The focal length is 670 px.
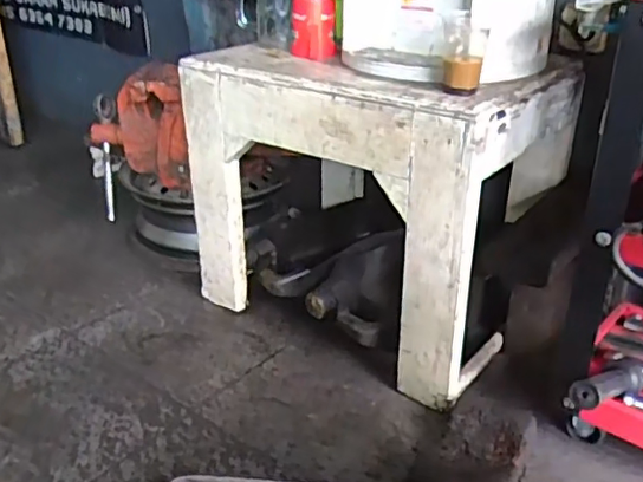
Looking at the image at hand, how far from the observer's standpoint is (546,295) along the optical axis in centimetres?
95.4

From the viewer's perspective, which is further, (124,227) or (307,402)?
(124,227)

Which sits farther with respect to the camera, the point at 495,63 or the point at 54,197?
the point at 54,197

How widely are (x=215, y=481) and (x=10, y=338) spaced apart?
52.1cm

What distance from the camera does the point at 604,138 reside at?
2.546 feet

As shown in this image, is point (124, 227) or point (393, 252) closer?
point (393, 252)

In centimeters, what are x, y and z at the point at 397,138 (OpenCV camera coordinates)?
(9.3, -12.5, 82.6)

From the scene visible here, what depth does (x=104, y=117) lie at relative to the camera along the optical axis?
1.333m

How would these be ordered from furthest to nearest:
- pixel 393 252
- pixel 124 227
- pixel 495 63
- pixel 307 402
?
pixel 124 227 → pixel 393 252 → pixel 307 402 → pixel 495 63

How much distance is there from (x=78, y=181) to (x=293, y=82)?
997 mm

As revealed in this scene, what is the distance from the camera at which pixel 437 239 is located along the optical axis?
840mm

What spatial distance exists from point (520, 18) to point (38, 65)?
142.5cm

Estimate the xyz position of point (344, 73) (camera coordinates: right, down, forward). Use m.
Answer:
(0.032, -0.230, 0.927)

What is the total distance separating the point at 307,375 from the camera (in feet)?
3.335

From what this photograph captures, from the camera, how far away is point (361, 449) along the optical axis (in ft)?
2.886

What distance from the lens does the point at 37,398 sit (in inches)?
38.15

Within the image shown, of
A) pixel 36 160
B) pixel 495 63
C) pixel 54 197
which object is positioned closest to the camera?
pixel 495 63

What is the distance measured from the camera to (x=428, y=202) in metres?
0.830

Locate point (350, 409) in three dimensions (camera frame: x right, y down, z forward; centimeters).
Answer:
(4.1, 23.6, 94.3)

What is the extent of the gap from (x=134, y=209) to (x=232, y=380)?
542mm

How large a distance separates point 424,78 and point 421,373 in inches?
15.80

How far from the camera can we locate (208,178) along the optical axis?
1.086 metres

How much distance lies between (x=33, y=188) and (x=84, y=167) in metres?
0.139
